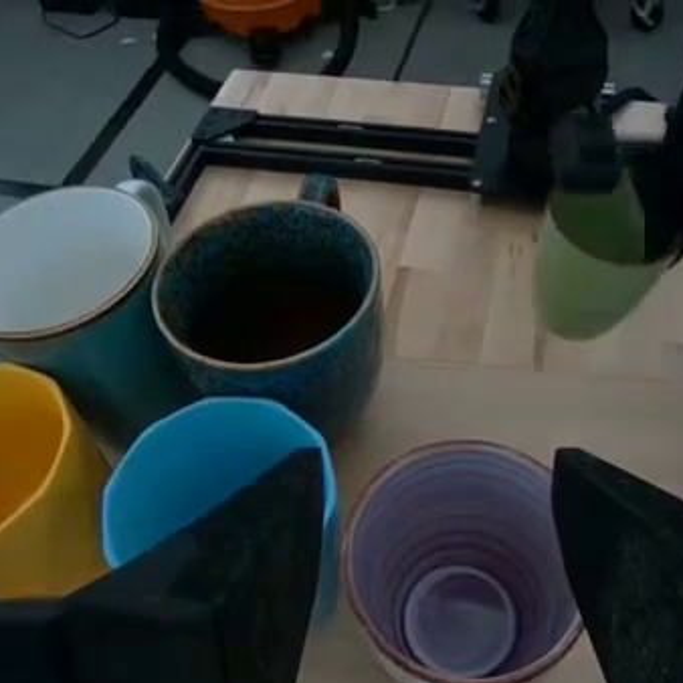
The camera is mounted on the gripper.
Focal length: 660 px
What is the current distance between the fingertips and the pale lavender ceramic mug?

20.1 centimeters

